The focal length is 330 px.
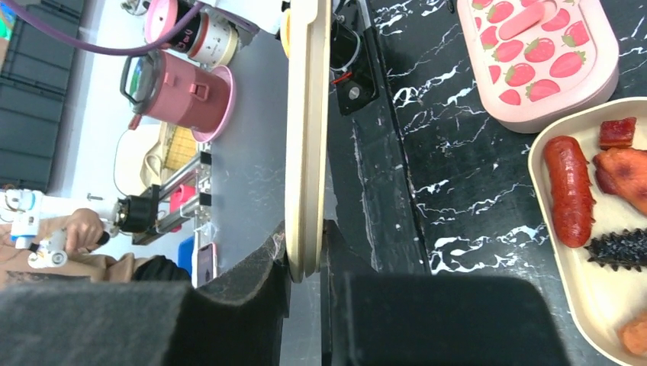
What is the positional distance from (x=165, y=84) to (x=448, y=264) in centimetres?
61.9

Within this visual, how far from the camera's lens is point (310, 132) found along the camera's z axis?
9.2 centimetres

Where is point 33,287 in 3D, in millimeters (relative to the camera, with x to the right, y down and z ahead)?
(-29, 10, 33)

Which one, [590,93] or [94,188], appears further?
[94,188]

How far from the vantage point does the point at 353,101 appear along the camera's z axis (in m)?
0.501

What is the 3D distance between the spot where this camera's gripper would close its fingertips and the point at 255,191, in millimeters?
522

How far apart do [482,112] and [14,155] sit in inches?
97.19

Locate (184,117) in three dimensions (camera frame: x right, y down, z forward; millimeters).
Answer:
(-306, -152, 722)

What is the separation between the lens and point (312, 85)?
0.091 m

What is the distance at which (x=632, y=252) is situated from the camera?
9.42 inches

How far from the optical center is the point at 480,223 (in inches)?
13.55

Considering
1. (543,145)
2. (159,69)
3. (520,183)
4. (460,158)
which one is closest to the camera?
(543,145)

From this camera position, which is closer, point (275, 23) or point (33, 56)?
point (275, 23)

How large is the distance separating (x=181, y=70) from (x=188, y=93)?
4.8cm

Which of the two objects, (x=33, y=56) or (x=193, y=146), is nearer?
(x=193, y=146)

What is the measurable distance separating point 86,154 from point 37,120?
32.5 cm

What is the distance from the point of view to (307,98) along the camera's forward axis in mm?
91

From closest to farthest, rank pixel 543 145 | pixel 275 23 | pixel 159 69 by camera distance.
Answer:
pixel 543 145 < pixel 275 23 < pixel 159 69

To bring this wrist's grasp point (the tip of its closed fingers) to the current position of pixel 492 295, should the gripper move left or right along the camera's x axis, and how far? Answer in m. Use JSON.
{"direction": "right", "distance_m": 0.024}

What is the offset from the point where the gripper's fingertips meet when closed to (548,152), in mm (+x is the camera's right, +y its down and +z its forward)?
(202, -47, 135)

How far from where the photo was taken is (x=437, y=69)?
1.358 feet

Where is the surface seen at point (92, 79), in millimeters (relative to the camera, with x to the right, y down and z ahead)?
(-1450, -669, 2049)

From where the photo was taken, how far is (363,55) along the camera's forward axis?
0.504 m

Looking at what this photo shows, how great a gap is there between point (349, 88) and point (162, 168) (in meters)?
1.026

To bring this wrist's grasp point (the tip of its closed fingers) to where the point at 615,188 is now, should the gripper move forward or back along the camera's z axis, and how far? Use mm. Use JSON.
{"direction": "forward", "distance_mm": 108}

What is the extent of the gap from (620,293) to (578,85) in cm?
16.7

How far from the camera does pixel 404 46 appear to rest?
45.6 centimetres
